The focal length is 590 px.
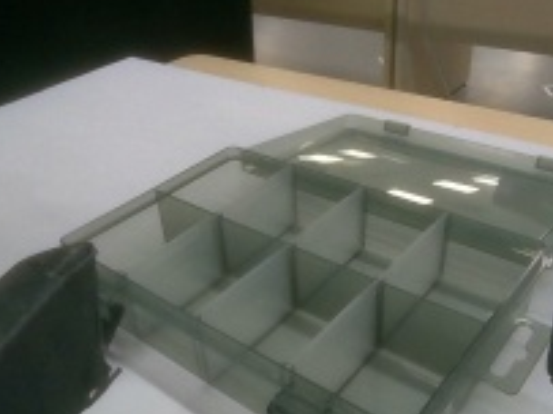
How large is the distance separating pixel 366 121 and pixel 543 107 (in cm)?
171.6

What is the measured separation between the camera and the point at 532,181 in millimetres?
378

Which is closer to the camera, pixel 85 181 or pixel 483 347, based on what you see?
pixel 483 347

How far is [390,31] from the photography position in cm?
163.5

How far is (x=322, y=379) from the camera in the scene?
233mm

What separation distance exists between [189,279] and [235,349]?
84mm

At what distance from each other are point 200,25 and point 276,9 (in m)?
0.772

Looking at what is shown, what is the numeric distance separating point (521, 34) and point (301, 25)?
0.823 metres

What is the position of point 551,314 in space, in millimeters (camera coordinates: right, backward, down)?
(131, -280, 51)

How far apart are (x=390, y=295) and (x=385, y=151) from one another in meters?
0.201

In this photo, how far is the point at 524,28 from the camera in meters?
1.278

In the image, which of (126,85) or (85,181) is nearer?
(85,181)

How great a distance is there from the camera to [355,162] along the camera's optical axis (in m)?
0.419

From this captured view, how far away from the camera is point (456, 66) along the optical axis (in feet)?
5.934

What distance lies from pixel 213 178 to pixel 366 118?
157 millimetres

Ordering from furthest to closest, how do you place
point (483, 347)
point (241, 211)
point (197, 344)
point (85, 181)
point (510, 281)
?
point (85, 181)
point (241, 211)
point (510, 281)
point (197, 344)
point (483, 347)

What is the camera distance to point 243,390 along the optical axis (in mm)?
234

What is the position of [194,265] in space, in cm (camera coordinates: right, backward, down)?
(-4.1, -29.9, 3.0)

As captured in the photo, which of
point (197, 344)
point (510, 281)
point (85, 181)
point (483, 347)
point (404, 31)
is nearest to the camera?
point (483, 347)

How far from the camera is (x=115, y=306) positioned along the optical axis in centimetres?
26.5

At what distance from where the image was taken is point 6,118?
1.771 ft

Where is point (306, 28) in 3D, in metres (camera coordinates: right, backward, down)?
(0.096, -1.939, -0.574)

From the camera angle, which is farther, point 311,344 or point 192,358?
point 192,358
